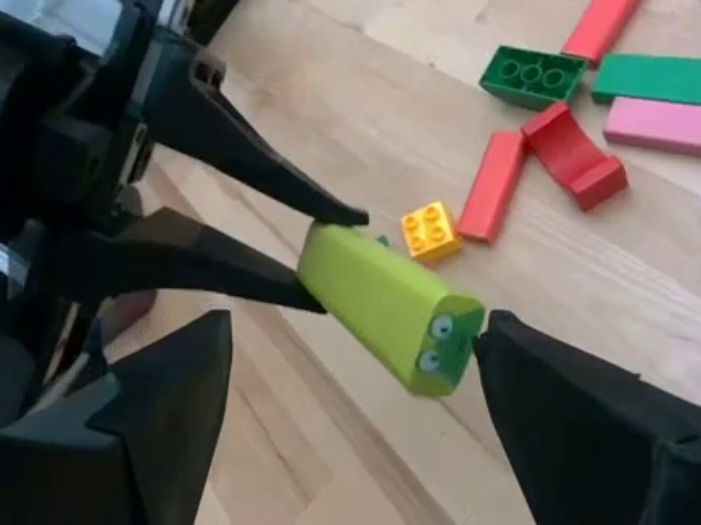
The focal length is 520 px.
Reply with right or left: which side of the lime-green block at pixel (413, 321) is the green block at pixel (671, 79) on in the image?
right

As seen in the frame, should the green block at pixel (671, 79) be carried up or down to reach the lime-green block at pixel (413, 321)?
down

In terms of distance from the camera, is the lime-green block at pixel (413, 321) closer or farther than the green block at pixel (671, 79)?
closer

